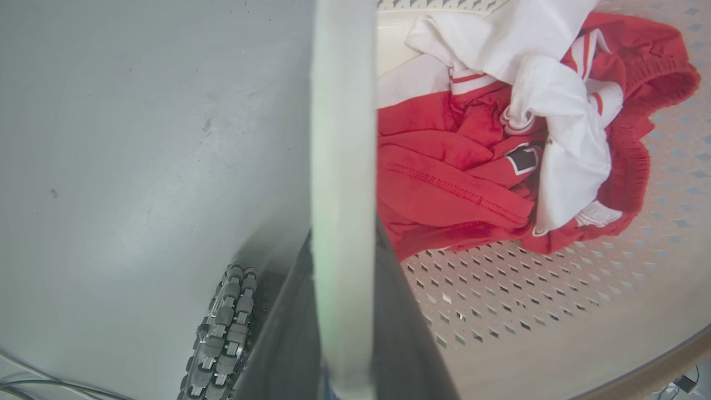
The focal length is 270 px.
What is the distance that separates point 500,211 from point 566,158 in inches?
2.39

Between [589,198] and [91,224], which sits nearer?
[589,198]

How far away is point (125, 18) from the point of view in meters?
0.344

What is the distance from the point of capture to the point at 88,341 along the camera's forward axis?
419mm

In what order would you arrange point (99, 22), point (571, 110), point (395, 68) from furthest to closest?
1. point (99, 22)
2. point (395, 68)
3. point (571, 110)

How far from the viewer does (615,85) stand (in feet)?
0.645

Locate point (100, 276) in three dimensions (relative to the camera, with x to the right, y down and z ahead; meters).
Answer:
(-0.398, 0.132, 0.412)

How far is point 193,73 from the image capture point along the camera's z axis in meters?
0.379

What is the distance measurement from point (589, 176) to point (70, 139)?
610 millimetres

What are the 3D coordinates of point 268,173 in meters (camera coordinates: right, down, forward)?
(-0.138, -0.032, 0.445)

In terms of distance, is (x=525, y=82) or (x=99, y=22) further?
(x=99, y=22)

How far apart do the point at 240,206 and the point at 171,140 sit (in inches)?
5.45

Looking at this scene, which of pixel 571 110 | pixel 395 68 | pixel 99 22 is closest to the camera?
pixel 571 110

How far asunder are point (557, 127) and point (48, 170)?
615 mm

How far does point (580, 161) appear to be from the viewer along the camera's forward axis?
7.70 inches

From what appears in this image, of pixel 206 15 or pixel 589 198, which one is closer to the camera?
pixel 589 198

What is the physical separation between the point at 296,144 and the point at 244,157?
0.277 feet

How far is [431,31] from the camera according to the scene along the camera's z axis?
0.212m

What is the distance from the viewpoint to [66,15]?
32.7 centimetres

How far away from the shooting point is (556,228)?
0.213 metres

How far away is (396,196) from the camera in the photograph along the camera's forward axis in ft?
0.704

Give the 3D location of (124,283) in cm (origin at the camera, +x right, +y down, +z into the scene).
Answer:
(-36.6, 14.5, 42.3)

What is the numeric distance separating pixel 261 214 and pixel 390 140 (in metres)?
0.305
